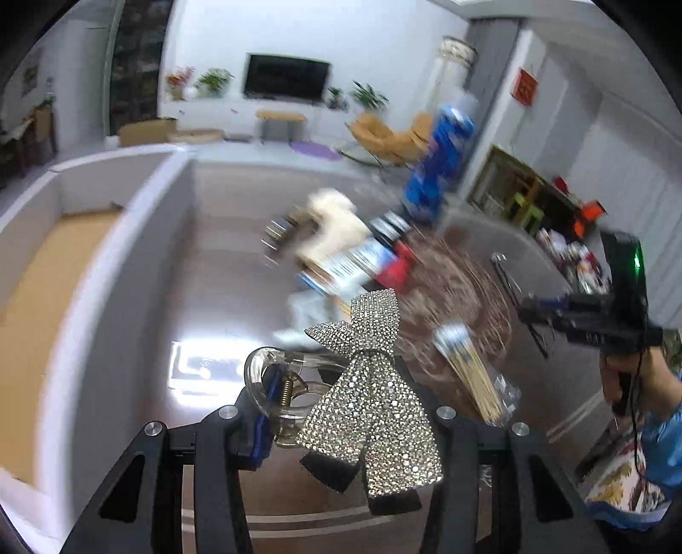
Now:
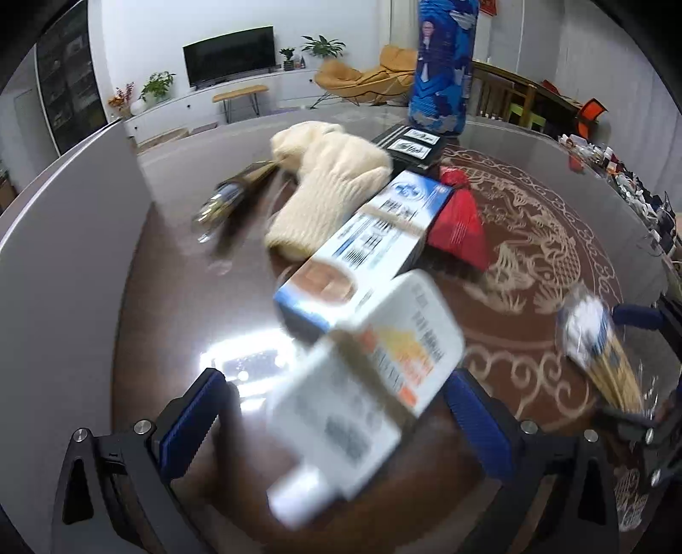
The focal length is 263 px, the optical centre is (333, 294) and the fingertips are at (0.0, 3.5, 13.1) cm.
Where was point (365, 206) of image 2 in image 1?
[347, 251]
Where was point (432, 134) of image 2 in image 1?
[406, 221]
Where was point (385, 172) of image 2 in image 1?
[363, 237]
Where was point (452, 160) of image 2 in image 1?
[413, 238]
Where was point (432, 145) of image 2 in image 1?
[400, 230]
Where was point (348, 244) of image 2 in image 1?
[335, 266]
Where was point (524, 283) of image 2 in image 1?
[422, 311]
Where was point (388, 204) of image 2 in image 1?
[358, 253]
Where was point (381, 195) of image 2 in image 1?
[357, 248]
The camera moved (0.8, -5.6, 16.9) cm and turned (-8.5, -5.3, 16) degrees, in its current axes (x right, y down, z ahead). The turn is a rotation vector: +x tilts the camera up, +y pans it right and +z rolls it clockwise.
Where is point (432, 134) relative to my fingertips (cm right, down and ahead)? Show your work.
In image 1: (406, 221)
Lens distortion: too large to triangulate
Depth: about 22.1 cm
Right of the camera: about 10.3 cm
Down from the camera: about -16.6 cm
From the fingertips = (right, down, depth) - fingertips = (10.3, -16.6, 22.1) - (0.0, 3.5, 13.1) = (10.3, -20.1, 9.0) cm
Between the fingers? no
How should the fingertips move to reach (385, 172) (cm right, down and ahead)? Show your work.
In image 1: (363, 237)
Lens distortion: too large to triangulate
Depth: about 16.7 cm
Right of the camera: about 3.7 cm
Down from the camera: about -8.6 cm
From the fingertips = (right, down, depth) - fingertips = (3.7, -8.6, 16.7) - (0.0, 3.5, 13.1) = (3.7, -12.1, 3.6) cm
Between the fingers? no
